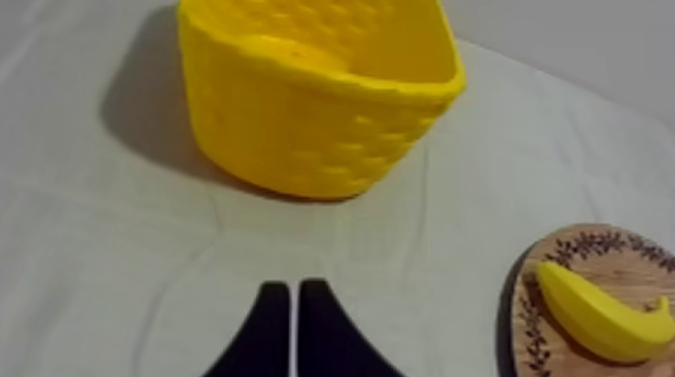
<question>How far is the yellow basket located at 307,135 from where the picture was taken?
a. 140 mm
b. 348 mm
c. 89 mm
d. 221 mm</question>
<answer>b. 348 mm</answer>
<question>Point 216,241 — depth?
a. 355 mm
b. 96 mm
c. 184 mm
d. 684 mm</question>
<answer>a. 355 mm</answer>
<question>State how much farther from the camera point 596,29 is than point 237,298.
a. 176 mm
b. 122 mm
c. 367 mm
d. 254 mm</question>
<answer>c. 367 mm</answer>
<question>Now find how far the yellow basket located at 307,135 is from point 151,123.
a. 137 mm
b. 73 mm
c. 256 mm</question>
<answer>a. 137 mm</answer>
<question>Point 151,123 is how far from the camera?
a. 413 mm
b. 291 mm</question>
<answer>a. 413 mm</answer>
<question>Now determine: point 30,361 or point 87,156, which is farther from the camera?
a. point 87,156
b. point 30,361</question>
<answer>a. point 87,156</answer>
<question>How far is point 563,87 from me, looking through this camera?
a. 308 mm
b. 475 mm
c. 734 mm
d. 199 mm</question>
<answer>c. 734 mm</answer>
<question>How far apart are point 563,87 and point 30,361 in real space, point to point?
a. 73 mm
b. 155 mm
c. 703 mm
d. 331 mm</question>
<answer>c. 703 mm</answer>
